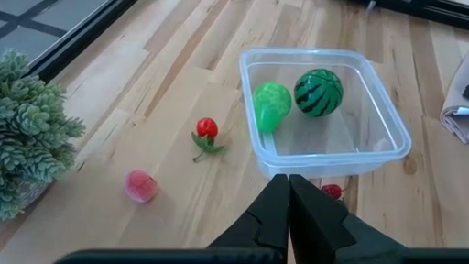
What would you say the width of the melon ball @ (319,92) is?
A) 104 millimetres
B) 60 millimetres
B
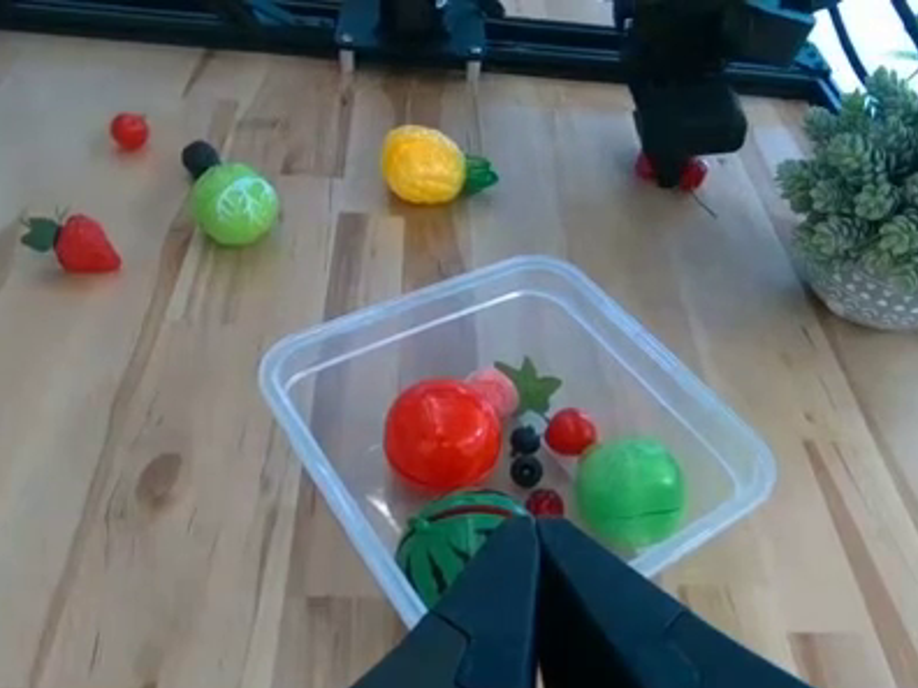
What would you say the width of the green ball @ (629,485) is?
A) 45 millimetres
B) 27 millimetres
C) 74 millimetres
A
